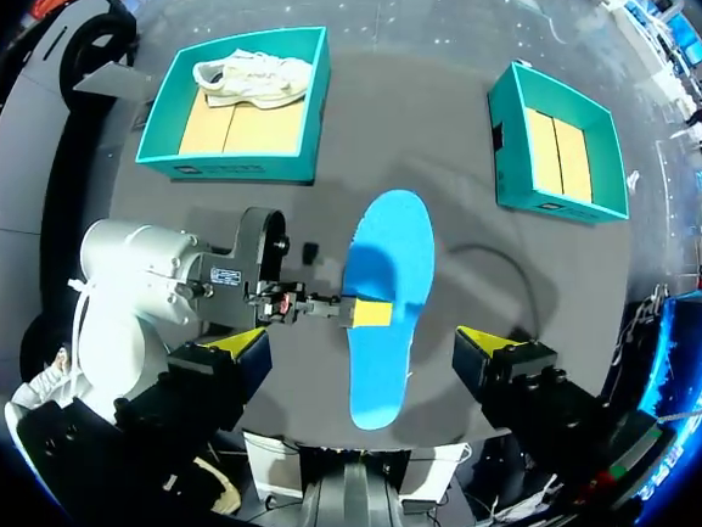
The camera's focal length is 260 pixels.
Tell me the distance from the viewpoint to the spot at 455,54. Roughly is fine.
Somewhere near 47 cm.
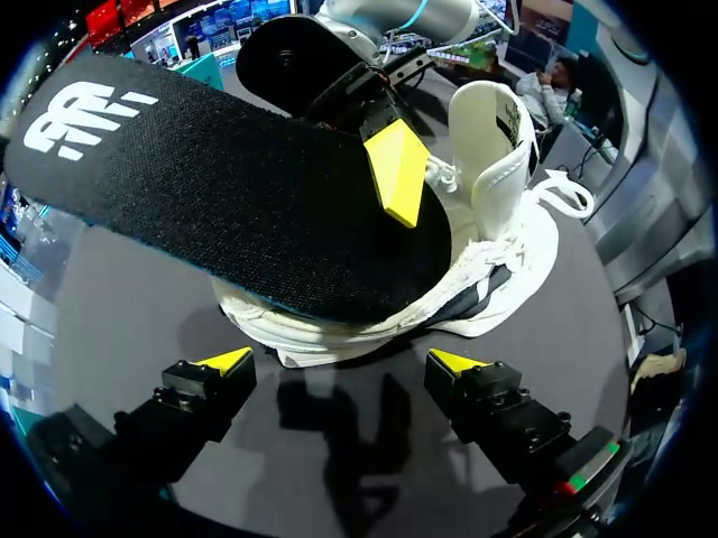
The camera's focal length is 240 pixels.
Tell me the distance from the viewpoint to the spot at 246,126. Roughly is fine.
Somewhere near 6 cm.
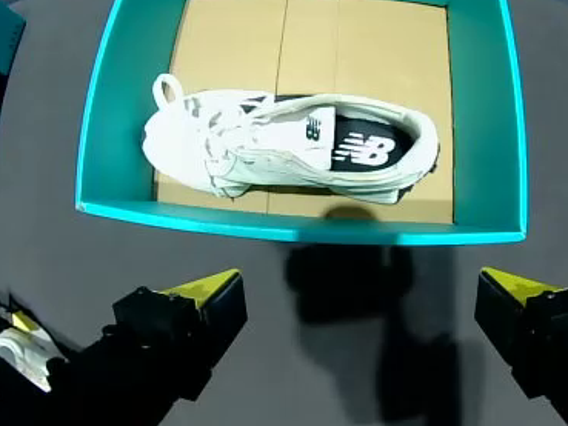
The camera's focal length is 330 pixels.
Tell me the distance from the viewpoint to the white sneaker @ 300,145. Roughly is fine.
Somewhere near 25 cm.
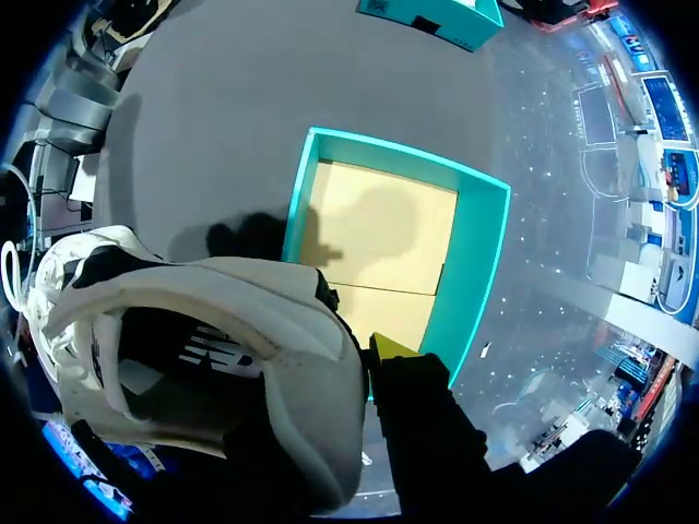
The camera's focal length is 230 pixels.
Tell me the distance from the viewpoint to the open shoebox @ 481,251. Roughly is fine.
Somewhere near 33 cm.
